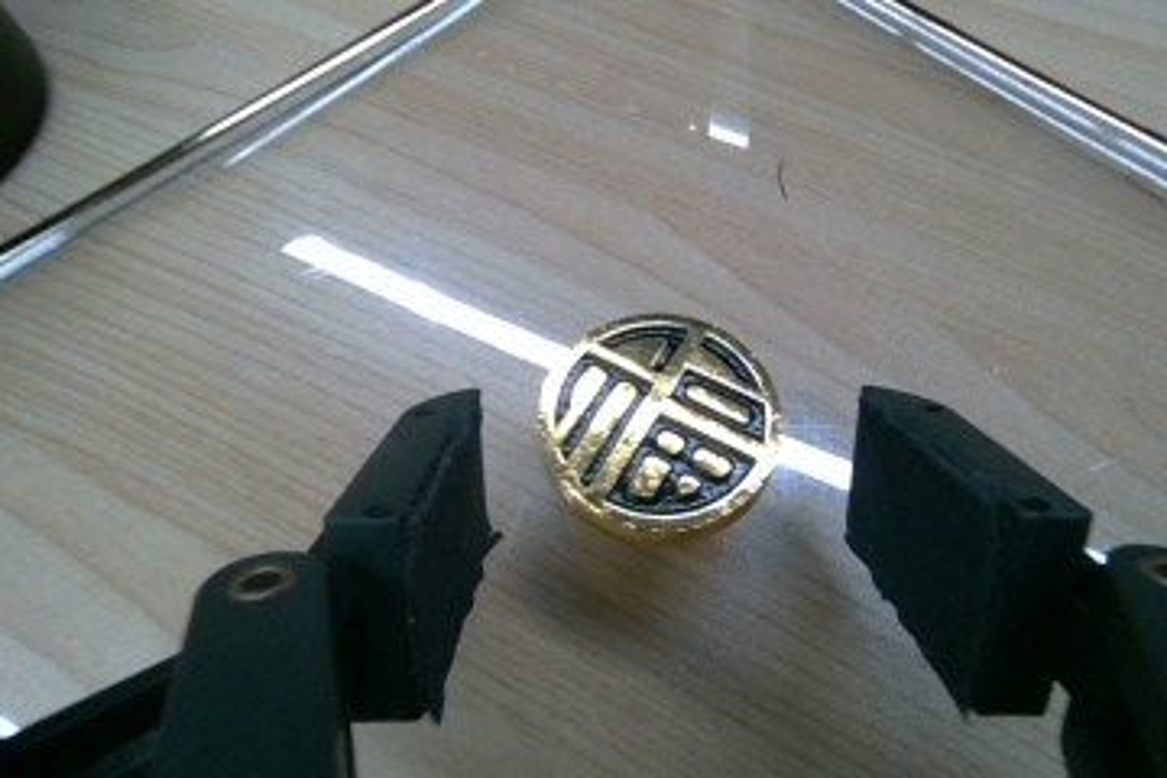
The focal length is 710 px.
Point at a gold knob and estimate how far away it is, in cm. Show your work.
Pixel: (659, 426)
Opposite edges: (544, 442), (775, 409)
Apparent size = sqrt((775 - 544)**2 + (442 - 409)**2) = 233 px
True size ~ 3.4 cm
Distance = focal length * true size / apparent size = 710 * 3.4 / 233 = 10.4 cm
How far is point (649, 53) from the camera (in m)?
0.171
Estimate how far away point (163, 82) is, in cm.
16.8
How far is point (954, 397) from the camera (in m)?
0.130
